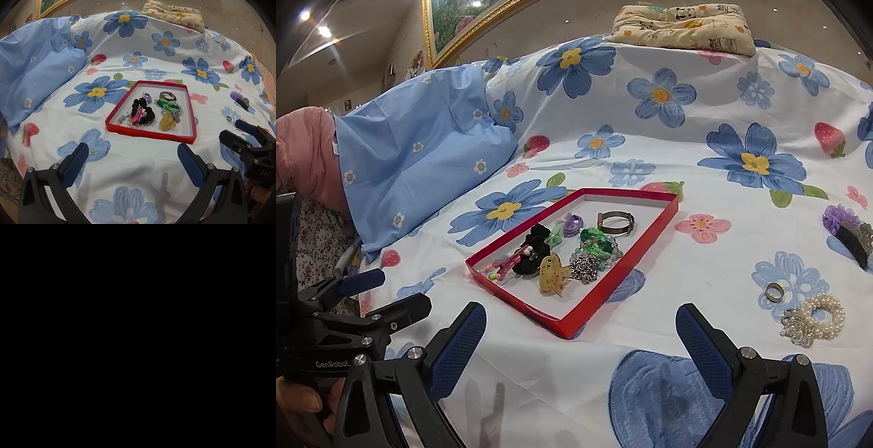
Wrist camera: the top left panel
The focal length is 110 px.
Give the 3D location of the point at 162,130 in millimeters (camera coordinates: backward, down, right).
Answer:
(-250, 41, 72)

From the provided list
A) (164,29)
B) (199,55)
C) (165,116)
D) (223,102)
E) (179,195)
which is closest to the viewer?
(179,195)

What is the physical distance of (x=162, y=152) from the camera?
155 millimetres

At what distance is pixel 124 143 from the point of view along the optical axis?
0.580 ft

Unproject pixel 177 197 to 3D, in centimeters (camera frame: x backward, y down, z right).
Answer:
(-11.2, 12.7, 6.7)

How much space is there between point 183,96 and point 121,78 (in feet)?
1.00

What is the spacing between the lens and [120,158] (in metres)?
0.15

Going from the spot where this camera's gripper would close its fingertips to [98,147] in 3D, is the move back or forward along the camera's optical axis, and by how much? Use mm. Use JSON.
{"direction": "forward", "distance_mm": 35}

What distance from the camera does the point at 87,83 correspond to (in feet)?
1.56

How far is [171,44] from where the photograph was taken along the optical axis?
51.9 centimetres

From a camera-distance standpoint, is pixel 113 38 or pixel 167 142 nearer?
pixel 167 142

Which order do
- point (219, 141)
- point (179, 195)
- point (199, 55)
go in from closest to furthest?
point (179, 195)
point (219, 141)
point (199, 55)

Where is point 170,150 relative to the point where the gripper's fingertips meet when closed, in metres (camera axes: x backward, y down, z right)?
(-0.030, 0.026, 0.062)

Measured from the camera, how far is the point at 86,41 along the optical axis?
55.9 centimetres

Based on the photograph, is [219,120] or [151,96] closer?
[219,120]

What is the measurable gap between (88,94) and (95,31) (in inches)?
18.90

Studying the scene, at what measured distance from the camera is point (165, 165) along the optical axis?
0.440 feet

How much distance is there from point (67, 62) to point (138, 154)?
2.015ft

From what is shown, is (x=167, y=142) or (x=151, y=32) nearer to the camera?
(x=167, y=142)

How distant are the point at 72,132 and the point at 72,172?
204 mm

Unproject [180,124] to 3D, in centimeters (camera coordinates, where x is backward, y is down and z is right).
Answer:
(-25.9, 2.9, 12.4)

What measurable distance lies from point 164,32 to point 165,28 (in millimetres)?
26

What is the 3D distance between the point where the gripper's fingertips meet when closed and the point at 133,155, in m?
0.04

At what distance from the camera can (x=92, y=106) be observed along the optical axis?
0.34 m

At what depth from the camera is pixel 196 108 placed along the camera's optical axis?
31.1 centimetres

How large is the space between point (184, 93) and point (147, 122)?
0.23 meters

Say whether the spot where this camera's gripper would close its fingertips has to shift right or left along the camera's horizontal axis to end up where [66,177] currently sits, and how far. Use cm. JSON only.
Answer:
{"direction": "left", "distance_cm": 5.0}
